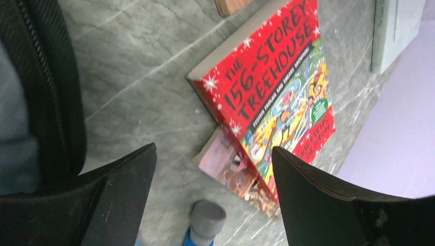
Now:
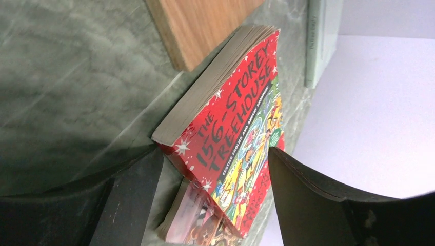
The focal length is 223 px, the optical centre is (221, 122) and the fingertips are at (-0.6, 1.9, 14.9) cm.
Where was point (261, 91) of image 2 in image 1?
[299, 52]
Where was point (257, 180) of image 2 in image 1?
[296, 148]
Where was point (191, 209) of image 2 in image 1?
[226, 150]
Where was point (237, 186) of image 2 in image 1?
[271, 144]
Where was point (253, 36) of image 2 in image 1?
out of view
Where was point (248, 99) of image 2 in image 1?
[283, 56]
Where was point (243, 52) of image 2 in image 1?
[277, 6]
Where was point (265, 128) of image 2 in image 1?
[307, 94]
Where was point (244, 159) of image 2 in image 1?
[279, 118]
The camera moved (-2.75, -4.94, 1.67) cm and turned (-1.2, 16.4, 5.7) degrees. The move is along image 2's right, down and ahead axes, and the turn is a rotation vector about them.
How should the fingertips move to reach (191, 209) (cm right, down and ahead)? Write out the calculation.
Same point in image 1: (226, 150)
Lens distortion: small
Without the rotation = (226, 150) rotated by (1.2, -16.4, -5.7) degrees = (164, 149)
Parallax in y = 149 - 209 = -60 px
Pixels from centre = 149 - 122 = 27 px
Depth = (focal length · move down - pixels from centre · move ahead) / parallax = (223 · (-4.94) - 27 · 1.67) / (-60) = (-1101.62 - 45.09) / (-60) = -1146.71 / (-60) = 19.1 cm
Right of the camera = (x - centre x) · depth / focal length = (191 - 221) · 19.1 / 223 = -2.6 cm
Down from the camera = (y - centre y) · depth / focal length = (209 - 122) · 19.1 / 223 = 7.5 cm
From the fingertips = (right, down, depth) - fingertips = (-2.6, 7.5, 19.1) - (-0.6, 1.9, 14.9) = (-2.0, 5.6, 4.2) cm
Between the fingers? no
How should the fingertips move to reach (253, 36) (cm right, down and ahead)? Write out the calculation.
Same point in image 1: out of view, so can't triangulate
Estimated depth ≈ 17.1 cm
Right of the camera = (x - centre x) · depth / focal length = (253 - 221) · 17.1 / 223 = 2.5 cm
Down from the camera = (y - centre y) · depth / focal length = (36 - 122) · 17.1 / 223 = -6.6 cm
From the fingertips = (right, down, depth) - fingertips = (2.5, -6.6, 17.1) - (-0.6, 1.9, 14.9) = (3.1, -8.5, 2.2) cm
Between the fingers? no
